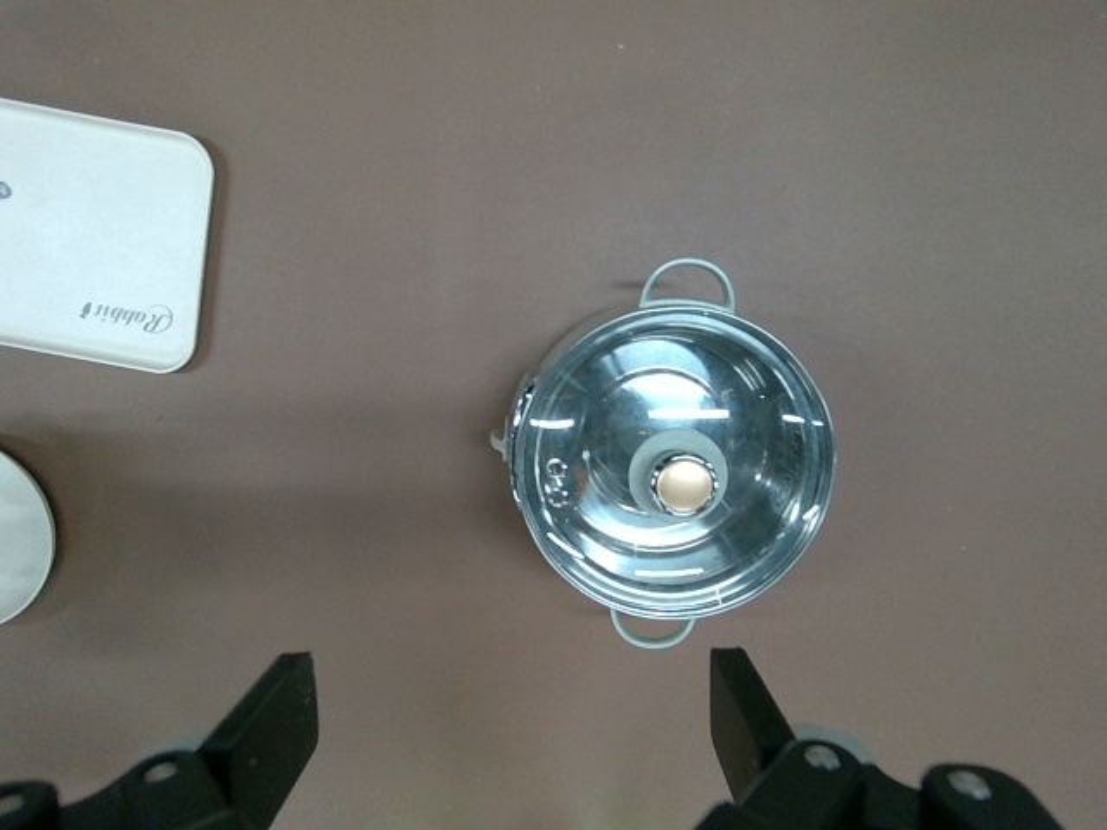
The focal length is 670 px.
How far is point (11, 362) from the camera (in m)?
0.635
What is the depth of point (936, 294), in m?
0.607
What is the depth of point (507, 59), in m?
0.586
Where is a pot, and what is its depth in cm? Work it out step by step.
Pixel: (666, 441)
Opposite edges: (543, 554), (798, 363)
Size in pixels = sqrt((798 - 543)^2 + (554 - 363)^2) = 319 px
Actual size: about 23.8 cm
Depth = focal length * actual size / size in pixels = 670 * 23.8 / 319 = 50.0 cm
